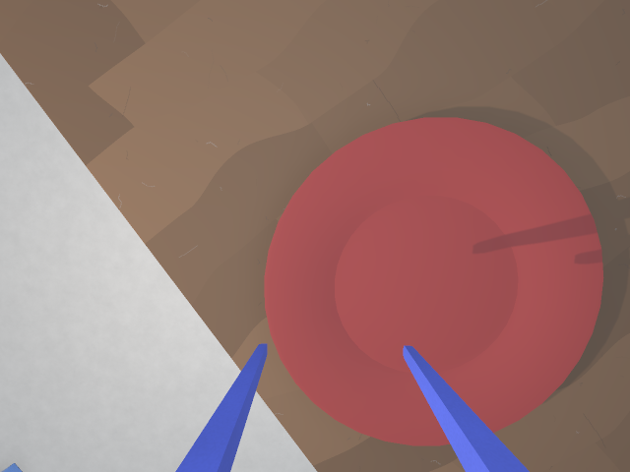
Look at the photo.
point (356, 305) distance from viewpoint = 8.2 inches
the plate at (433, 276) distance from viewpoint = 8.1 inches
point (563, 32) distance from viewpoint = 7.5 inches
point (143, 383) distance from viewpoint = 47.7 inches
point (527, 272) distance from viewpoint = 8.0 inches
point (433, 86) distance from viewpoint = 7.6 inches
